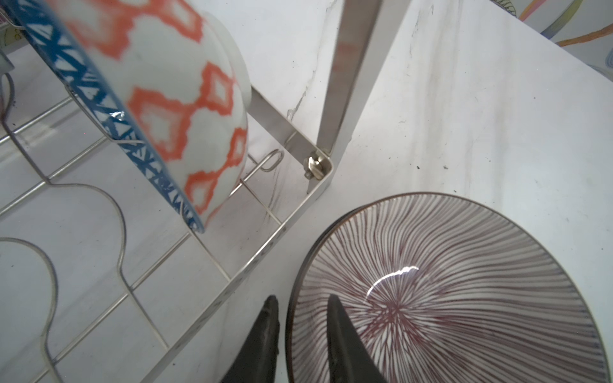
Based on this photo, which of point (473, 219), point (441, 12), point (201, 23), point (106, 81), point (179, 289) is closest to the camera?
point (106, 81)

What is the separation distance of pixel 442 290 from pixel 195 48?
15.3 centimetres

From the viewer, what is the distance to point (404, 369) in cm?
11.5

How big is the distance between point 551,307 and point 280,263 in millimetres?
135

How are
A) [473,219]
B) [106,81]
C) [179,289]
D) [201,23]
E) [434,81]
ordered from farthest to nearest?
[434,81]
[179,289]
[473,219]
[201,23]
[106,81]

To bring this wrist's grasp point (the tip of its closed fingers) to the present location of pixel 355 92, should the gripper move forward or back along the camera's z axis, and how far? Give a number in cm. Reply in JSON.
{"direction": "back", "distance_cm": 2.0}

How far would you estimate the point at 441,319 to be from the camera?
11.9 centimetres

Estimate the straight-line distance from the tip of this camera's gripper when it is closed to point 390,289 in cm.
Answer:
6.0

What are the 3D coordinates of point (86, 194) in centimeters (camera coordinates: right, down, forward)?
(-16.2, 0.6, 16.0)

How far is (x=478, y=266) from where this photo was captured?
0.10 meters

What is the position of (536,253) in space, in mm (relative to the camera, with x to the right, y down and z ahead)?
(95, 26, 87)

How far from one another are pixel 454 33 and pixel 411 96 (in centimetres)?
10.6

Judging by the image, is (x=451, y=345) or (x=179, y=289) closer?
(x=451, y=345)

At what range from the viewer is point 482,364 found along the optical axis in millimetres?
105

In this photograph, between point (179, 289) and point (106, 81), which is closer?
point (106, 81)

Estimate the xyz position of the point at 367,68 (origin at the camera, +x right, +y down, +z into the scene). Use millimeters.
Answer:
(20, -34, 67)

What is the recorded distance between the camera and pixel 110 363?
0.13 meters

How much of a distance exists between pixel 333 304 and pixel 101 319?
152 mm

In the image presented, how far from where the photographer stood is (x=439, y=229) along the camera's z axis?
0.347 ft

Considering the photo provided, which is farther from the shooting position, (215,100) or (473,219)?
(473,219)

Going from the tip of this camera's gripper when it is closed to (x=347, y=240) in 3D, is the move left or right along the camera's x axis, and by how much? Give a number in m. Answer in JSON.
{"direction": "right", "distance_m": 0.021}

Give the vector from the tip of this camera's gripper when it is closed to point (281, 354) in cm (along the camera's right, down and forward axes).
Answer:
(-1.4, 5.0, 4.4)

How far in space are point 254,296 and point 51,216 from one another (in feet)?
0.51

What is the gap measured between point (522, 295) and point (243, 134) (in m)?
0.14

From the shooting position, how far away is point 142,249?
15.1cm

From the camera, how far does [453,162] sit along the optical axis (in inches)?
7.52

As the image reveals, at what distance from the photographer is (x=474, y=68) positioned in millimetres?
228
